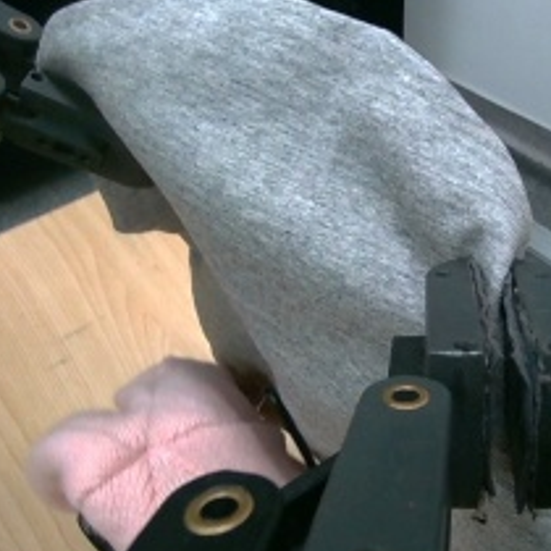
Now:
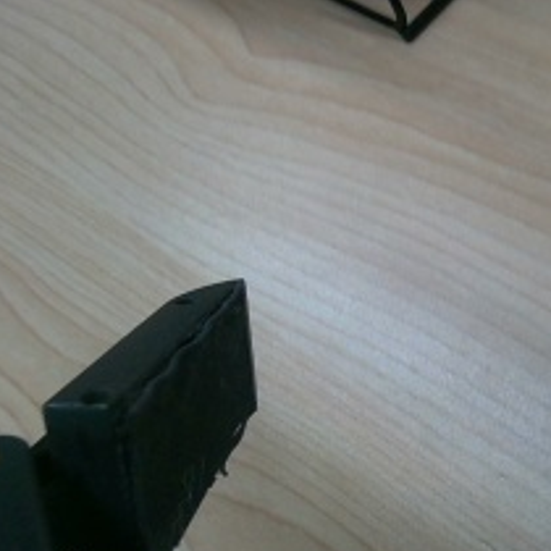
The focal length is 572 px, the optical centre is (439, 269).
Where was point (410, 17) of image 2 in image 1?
out of view
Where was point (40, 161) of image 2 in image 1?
out of view
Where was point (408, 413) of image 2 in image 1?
out of view
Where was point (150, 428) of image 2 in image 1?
on the gripper
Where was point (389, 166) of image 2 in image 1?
out of view
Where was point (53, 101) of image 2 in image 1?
out of view
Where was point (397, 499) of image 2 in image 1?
out of view
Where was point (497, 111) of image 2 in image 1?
out of view
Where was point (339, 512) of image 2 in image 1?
out of view
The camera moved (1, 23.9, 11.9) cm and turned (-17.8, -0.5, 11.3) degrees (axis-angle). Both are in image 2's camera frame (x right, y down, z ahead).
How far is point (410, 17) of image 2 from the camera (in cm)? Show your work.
In image 1: out of view, so can't triangulate
Depth by eye ≈ 19.5 cm
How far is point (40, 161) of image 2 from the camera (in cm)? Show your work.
In image 1: out of view, so can't triangulate
Depth by eye ≈ 18.4 cm
